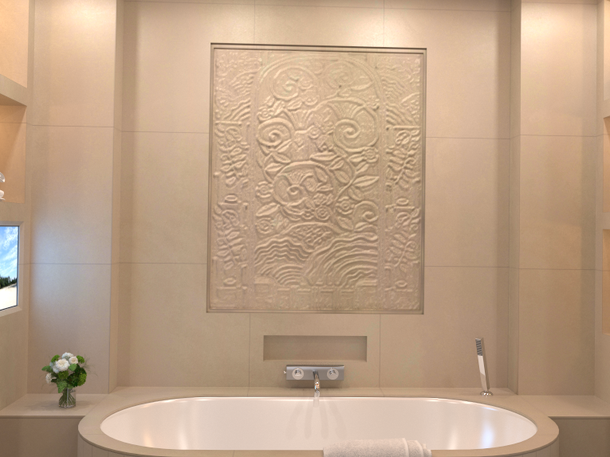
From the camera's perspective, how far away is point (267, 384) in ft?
11.4

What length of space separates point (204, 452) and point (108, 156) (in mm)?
1503

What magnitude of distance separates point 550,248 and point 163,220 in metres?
1.87

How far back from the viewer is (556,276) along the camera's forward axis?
11.0ft

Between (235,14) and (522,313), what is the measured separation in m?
2.01

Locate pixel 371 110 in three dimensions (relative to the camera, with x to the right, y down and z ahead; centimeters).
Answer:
(33, -59, 351)

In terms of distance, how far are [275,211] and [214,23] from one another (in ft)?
3.19

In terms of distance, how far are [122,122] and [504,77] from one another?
190 cm

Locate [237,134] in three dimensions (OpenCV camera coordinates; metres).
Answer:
(-0.33, -0.46, 3.49)

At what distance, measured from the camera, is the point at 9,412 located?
296cm

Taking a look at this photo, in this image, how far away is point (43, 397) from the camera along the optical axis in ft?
10.6

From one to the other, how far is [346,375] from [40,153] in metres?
1.80

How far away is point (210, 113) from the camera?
3.48 m

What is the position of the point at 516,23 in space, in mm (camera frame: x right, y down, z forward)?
(1034, -1005, 3424)

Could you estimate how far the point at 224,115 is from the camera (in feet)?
11.5

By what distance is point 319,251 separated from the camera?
351cm

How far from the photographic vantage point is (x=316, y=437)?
10.7ft

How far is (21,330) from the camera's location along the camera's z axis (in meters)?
3.22
